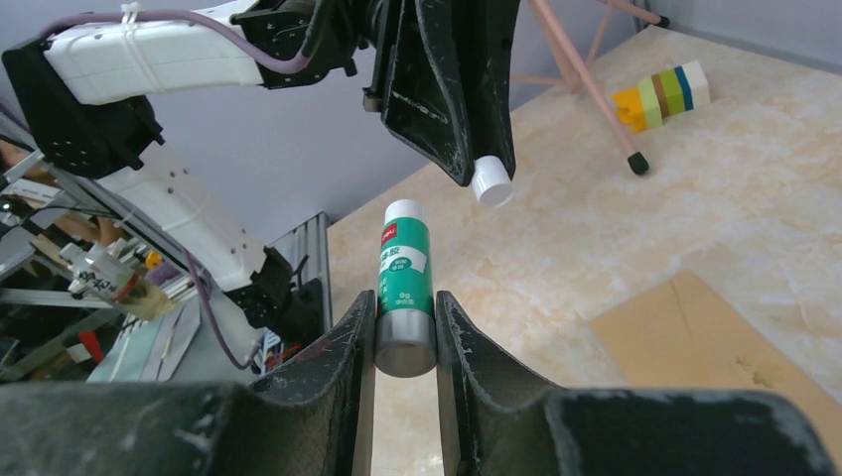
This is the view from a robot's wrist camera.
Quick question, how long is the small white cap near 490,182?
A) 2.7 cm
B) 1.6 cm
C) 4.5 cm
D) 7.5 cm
A
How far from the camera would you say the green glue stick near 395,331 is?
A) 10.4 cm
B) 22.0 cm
A
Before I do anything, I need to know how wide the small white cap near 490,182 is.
1.8 cm
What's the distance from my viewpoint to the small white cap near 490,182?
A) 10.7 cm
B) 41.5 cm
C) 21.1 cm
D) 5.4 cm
C
